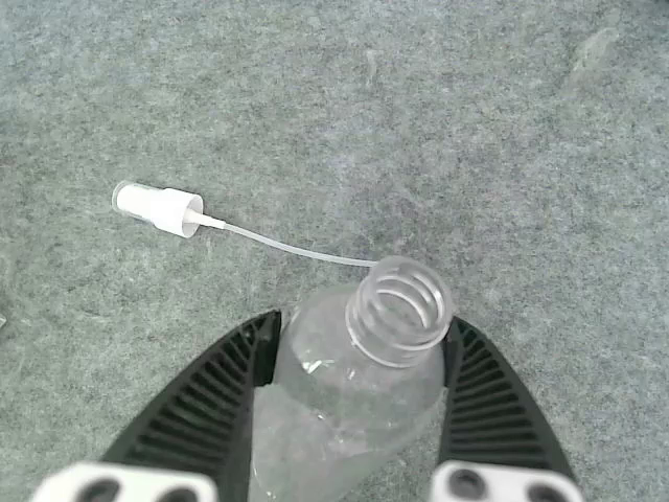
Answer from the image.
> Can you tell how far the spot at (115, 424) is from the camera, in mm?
roughly 228 millimetres
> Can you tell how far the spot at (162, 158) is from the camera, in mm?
roughly 295 millimetres
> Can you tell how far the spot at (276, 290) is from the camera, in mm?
roughly 263 millimetres
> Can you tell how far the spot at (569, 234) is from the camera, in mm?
roughly 291 millimetres
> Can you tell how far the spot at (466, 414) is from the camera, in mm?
roughly 100 millimetres
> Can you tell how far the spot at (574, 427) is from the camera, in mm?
roughly 248 millimetres
